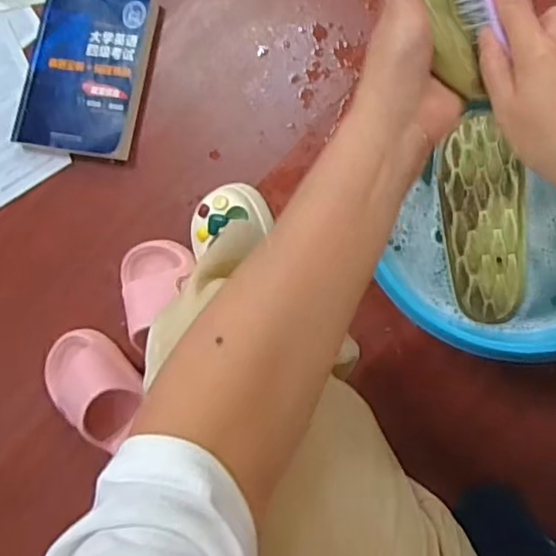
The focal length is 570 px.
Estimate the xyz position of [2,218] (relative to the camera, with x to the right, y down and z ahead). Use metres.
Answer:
(-0.418, -0.103, 0.982)

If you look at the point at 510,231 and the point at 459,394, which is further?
the point at 459,394

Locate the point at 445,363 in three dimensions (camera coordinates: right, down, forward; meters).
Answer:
(0.232, 0.114, 0.786)

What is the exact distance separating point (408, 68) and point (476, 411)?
22.87 inches

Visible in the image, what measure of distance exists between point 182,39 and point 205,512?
77.1cm

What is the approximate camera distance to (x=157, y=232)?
898mm

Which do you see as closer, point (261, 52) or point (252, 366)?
point (252, 366)

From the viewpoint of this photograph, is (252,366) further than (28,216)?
No

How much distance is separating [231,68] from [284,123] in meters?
0.12

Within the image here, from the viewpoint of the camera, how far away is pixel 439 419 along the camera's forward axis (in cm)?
78.3

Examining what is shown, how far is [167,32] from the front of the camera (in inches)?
34.61

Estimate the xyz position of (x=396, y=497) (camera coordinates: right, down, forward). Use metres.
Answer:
(0.093, 0.161, 0.457)

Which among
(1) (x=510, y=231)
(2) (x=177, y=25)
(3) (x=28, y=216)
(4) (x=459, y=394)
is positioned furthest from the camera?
(3) (x=28, y=216)

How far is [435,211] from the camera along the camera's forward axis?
0.67m

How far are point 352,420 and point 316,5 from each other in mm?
636

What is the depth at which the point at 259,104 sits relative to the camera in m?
0.84

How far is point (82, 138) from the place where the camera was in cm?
89.5

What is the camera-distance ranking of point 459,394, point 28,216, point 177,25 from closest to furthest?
point 459,394
point 177,25
point 28,216

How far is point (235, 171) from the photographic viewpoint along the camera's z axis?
860 millimetres

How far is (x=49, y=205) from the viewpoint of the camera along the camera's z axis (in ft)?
3.13

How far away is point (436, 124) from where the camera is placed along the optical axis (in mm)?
323

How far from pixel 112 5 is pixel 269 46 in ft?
0.84

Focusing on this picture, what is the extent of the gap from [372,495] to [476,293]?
12.35 inches
